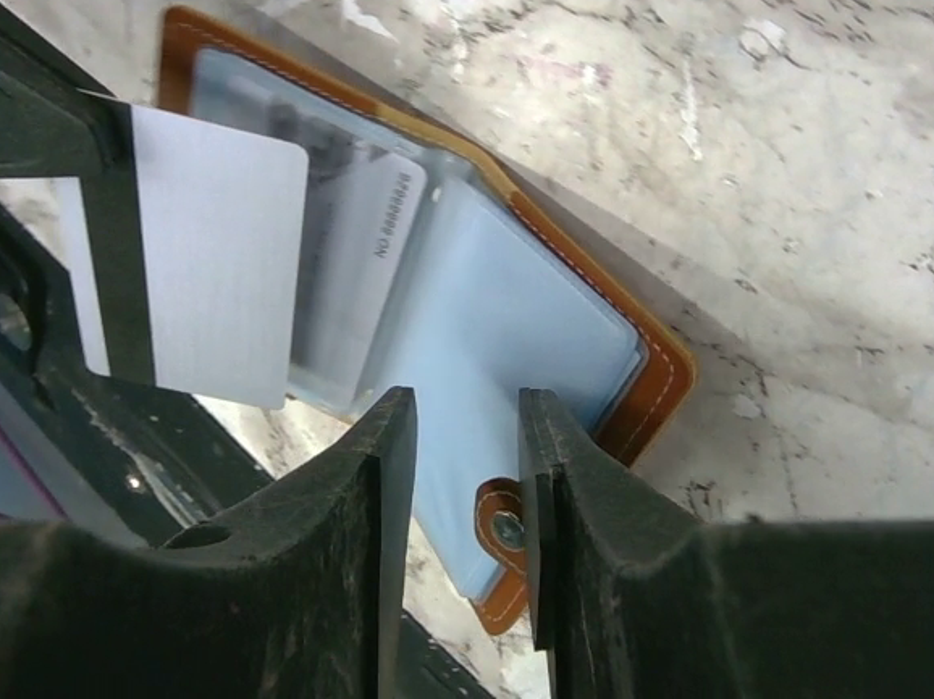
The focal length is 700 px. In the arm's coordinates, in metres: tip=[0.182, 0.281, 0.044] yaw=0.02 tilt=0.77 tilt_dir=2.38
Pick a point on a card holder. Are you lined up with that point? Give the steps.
Card holder: pixel (474, 310)
Where the gripper would land, going straight down: (522, 367)
Gap right in the image ~ -0.015 m
Gap up in the image ~ 0.011 m
Image right, in the arm's axes = (cos(yaw), sin(yaw)) = (cos(0.02), sin(0.02)) = (1.000, 0.020)
Image up, in the arm's axes = (-sin(yaw), cos(yaw)) = (-0.020, 1.000)
Move = gap right * image right + gap up * image up = -0.015 * (1.000, 0.020) + 0.011 * (-0.020, 1.000) = (-0.015, 0.011) m
Target = tip + move = (0.182, 0.281) + (-0.015, 0.011) = (0.167, 0.292) m
Distance to move = sqrt((-0.015)**2 + 0.011**2) = 0.019 m
Lined up (within 0.02 m)? 0.019 < 0.02, so yes
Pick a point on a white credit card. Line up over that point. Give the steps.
White credit card: pixel (180, 263)
Where the gripper would land, going straight down: (522, 367)
Gap right in the image ~ -0.069 m
Gap up in the image ~ 0.024 m
Image right, in the arm's axes = (cos(yaw), sin(yaw)) = (cos(0.02), sin(0.02)) = (1.000, 0.020)
Image up, in the arm's axes = (-sin(yaw), cos(yaw)) = (-0.020, 1.000)
Move = gap right * image right + gap up * image up = -0.069 * (1.000, 0.020) + 0.024 * (-0.020, 1.000) = (-0.069, 0.023) m
Target = tip + move = (0.182, 0.281) + (-0.069, 0.023) = (0.113, 0.304) m
Distance to move = sqrt((-0.069)**2 + 0.023**2) = 0.073 m
Lined up already (within 0.02 m)? 0.073 >= 0.02, so no
